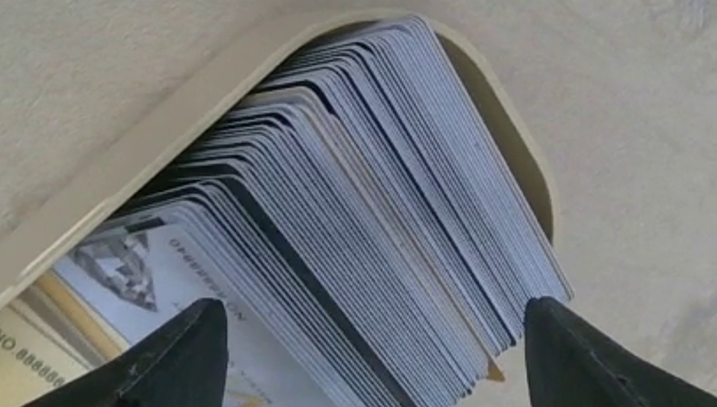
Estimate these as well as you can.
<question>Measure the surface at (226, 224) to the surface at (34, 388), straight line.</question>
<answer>About 8.0 cm</answer>
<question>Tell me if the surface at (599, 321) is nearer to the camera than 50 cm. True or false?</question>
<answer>True</answer>
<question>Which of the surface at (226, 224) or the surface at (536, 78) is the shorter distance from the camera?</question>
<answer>The surface at (226, 224)</answer>
